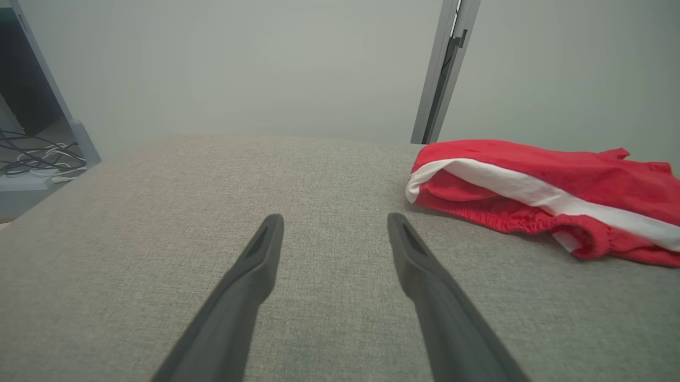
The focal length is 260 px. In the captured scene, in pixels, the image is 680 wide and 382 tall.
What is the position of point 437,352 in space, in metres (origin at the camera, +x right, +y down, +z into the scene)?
(0.024, 0.040, 0.062)

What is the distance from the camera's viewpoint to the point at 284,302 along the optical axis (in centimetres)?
16.4

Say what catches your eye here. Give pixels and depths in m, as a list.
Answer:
- garment (536, 186): 0.204 m

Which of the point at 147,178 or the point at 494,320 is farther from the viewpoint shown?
the point at 147,178

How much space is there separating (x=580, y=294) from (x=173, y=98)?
2.534ft

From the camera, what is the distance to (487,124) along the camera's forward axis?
0.623m

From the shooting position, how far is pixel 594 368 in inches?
5.40

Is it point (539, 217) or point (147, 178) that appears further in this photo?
point (147, 178)

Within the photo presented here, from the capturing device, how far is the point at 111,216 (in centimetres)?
22.7

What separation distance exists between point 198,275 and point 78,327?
7.0 cm

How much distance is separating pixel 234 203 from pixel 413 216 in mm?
164

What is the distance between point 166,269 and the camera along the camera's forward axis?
181mm

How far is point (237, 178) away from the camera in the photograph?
0.280 m

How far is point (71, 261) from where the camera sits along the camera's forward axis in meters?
0.186

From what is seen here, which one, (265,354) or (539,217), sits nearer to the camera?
(265,354)

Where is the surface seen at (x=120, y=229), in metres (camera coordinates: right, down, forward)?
(-0.181, 0.037, 0.213)

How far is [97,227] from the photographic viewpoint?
0.216 meters

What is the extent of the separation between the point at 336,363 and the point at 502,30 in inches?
25.33
